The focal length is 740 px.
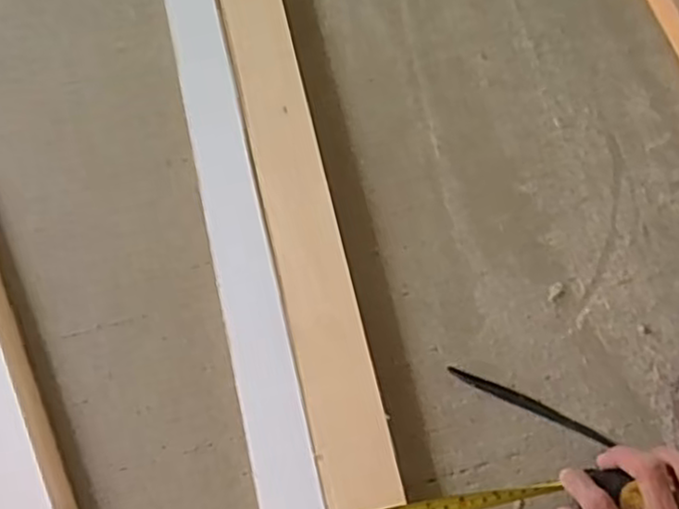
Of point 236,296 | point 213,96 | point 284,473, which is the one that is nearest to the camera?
point 284,473

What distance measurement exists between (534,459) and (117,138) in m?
0.480

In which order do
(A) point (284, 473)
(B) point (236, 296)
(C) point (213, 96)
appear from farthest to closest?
(C) point (213, 96) > (B) point (236, 296) > (A) point (284, 473)

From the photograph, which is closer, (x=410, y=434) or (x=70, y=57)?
(x=410, y=434)

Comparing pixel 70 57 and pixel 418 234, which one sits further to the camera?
pixel 70 57

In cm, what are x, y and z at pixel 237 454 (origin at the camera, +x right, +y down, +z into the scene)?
(-8.3, 16.3, 58.9)

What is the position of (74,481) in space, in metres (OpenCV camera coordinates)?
(-0.214, 0.184, 0.581)

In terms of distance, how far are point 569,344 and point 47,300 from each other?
0.450 meters

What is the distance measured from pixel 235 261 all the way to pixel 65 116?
0.251 meters

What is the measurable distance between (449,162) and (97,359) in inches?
14.24

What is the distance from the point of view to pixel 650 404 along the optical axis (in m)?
0.593

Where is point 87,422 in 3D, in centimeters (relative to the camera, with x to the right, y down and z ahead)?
(-20.9, 14.0, 60.3)

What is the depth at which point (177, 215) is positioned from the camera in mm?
678

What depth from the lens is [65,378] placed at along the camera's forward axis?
620 millimetres

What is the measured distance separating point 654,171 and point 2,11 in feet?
2.168

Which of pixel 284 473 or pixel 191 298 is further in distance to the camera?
pixel 191 298

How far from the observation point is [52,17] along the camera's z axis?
0.782 metres

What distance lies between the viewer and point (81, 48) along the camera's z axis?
0.769 metres

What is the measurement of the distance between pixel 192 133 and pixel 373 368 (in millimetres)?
278

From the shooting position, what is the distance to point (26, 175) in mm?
705

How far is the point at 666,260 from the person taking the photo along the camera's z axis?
0.645m

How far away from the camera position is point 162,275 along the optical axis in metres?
0.657

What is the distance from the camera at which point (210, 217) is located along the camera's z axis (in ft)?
2.165
